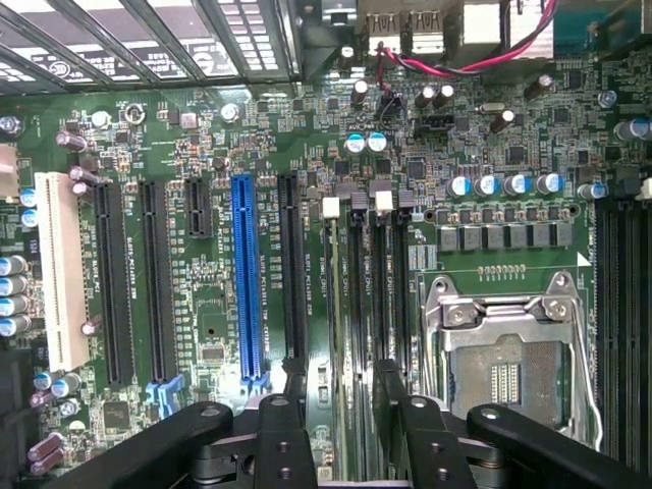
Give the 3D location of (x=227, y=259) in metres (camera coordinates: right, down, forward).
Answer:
(-0.045, 0.005, 0.185)

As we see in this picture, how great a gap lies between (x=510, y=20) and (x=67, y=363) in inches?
9.01

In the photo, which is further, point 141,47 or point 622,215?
point 622,215

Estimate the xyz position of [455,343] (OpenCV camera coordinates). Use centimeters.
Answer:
(5.9, 4.3, 18.0)

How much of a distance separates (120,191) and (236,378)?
0.102 metres

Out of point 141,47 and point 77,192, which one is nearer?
point 141,47

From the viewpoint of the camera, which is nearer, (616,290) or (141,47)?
(141,47)

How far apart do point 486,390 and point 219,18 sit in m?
0.185

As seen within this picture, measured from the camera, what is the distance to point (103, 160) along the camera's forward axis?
0.596 ft

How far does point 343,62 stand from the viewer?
17.6 cm

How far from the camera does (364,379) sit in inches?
7.31

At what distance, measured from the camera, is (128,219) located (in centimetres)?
18.4

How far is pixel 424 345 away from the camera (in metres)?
0.185

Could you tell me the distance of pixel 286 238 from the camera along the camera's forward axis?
7.17 inches

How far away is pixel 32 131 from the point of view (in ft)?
0.595

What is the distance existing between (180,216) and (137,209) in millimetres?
21

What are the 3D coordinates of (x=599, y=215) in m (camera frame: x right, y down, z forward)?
(0.126, -0.016, 0.183)

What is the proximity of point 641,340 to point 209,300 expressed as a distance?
0.201 m

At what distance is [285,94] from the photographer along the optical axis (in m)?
0.181

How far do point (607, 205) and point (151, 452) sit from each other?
7.93 inches

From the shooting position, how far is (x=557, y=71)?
0.593 feet
